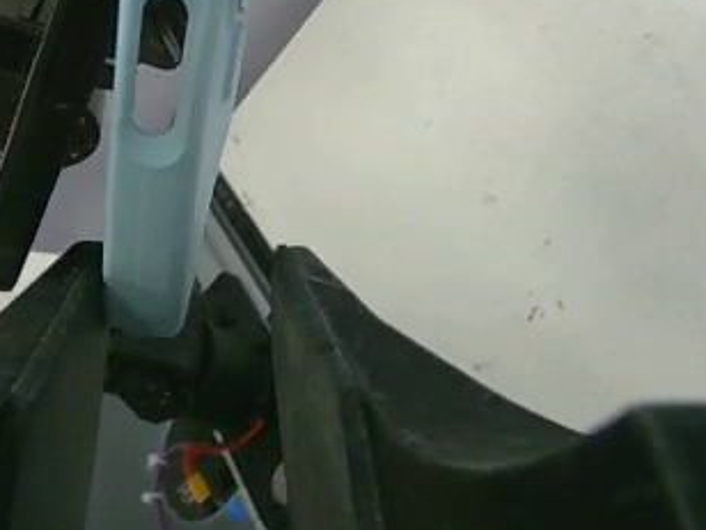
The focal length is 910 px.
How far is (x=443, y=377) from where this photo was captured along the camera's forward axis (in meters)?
0.095

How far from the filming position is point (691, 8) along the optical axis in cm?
52.9

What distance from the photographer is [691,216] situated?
48.8cm

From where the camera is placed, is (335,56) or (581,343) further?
(335,56)

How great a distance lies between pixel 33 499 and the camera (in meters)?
0.090

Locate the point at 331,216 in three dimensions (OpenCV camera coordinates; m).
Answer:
(-0.017, -0.035, 0.659)

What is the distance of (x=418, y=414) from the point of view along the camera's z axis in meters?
0.083

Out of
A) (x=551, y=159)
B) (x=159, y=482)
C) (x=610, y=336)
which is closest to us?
(x=610, y=336)

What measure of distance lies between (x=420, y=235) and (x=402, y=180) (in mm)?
48

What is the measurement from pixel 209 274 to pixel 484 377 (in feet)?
0.911

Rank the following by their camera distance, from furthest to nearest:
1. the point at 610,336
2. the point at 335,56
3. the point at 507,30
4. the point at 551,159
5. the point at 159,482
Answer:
the point at 335,56 → the point at 159,482 → the point at 507,30 → the point at 551,159 → the point at 610,336

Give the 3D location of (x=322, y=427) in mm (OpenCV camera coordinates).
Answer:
(-4, 18, 104)

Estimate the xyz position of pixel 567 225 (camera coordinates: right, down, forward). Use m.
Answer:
(0.118, -0.023, 0.531)

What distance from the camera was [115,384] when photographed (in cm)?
55.2

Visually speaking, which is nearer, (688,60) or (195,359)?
(688,60)

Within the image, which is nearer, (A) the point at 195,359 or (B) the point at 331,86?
(A) the point at 195,359

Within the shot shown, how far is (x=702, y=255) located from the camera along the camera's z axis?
47.7 cm

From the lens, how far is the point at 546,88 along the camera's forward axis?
57.5 cm

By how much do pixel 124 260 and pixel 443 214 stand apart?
475 mm

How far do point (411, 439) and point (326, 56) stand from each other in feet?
2.247

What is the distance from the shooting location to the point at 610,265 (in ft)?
1.662

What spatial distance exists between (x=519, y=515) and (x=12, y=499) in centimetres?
4.9

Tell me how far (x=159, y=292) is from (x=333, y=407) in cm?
4.8
